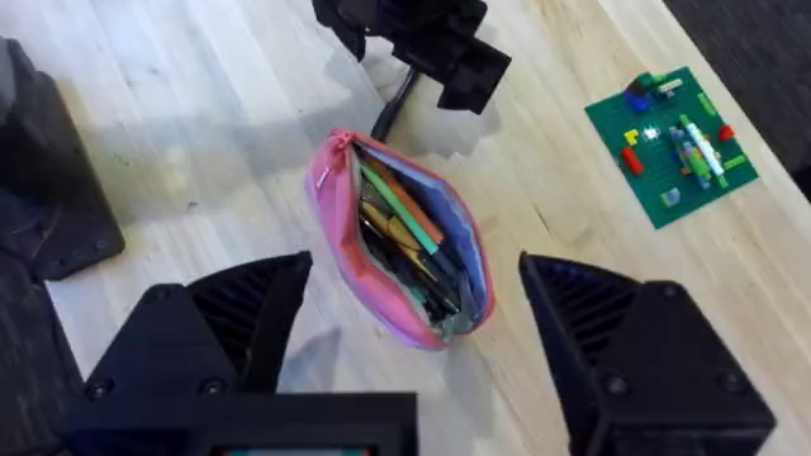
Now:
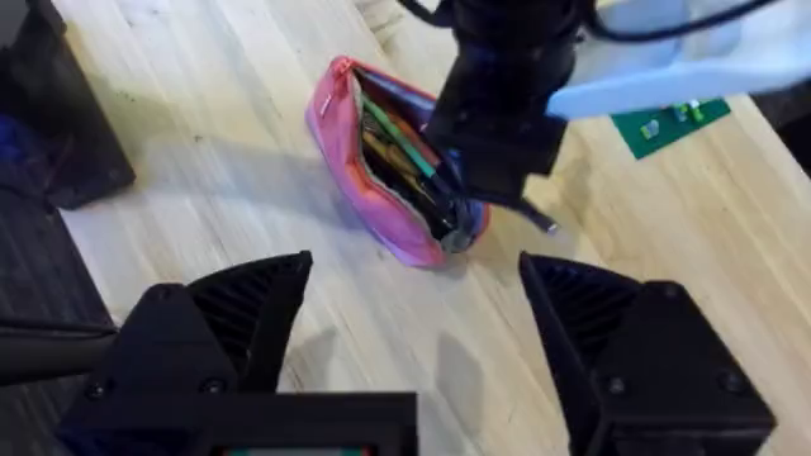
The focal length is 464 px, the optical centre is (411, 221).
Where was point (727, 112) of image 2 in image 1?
[755, 177]
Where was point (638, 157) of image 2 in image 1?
[657, 227]
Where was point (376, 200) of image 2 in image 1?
[373, 284]
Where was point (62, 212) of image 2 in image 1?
[48, 284]
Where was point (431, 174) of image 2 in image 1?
[433, 251]
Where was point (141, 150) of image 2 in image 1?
[132, 216]
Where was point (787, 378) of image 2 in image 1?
out of view
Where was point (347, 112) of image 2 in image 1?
[345, 184]
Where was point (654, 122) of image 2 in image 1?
[675, 189]
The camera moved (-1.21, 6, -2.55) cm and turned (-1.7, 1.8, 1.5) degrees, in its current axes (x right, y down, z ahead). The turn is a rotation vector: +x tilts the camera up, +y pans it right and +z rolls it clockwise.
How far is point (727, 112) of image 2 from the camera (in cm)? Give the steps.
Match in image 1: (755, 177)
Lens distortion: small
With the camera's turn undone = (755, 177) rotated by (1.7, -1.8, -1.5) degrees = (733, 156)
Parallax in y = 156 − 112 = 44 px
Pixels from centre = 156 − 221 = -65 px
Depth = (focal length × move down − pixels from centre × move ahead) ÷ parallax = (464 × 6 − (-65) × (-2.55)) ÷ 44 = (2784 − 165.75) ÷ 44 = 2618.25 ÷ 44 = 59.5 cm
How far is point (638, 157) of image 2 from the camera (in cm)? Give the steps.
Match in image 1: (657, 227)
Lens distortion: small
With the camera's turn undone = (657, 227) rotated by (1.7, -1.8, -1.5) degrees = (639, 207)
Parallax in y = 207 − 157 = 50 px
Pixels from centre = 207 − 221 = -14 px
Depth = (focal length × move down − pixels from centre × move ahead) ÷ parallax = (464 × 6 − (-14) × (-2.55)) ÷ 50 = (2784 − 35.7) ÷ 50 = 2748.3 ÷ 50 = 55.0 cm
